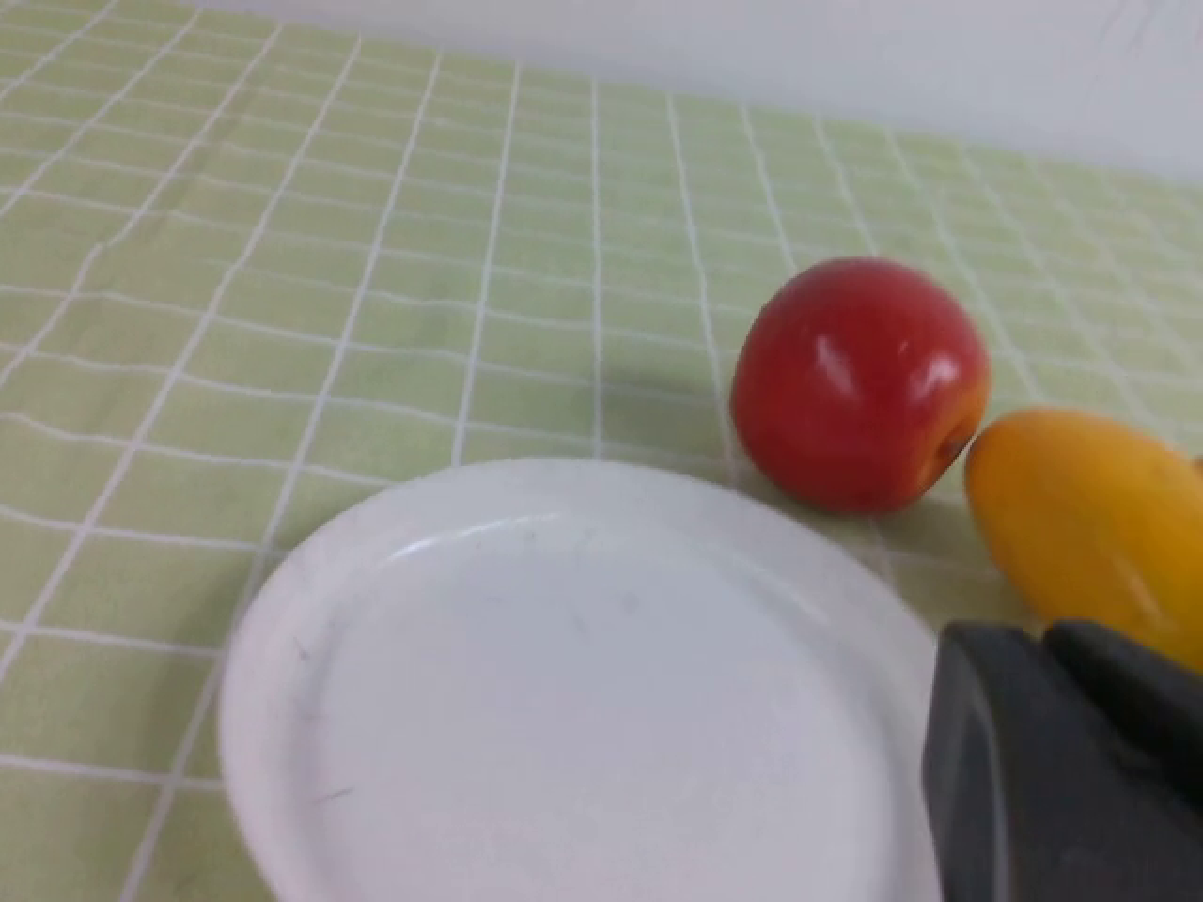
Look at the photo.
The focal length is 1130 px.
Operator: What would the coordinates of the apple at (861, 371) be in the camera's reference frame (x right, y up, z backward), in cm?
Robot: 8.1, 2.9, -34.6
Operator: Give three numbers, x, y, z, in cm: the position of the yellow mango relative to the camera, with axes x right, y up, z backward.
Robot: 14.2, -1.2, -33.0
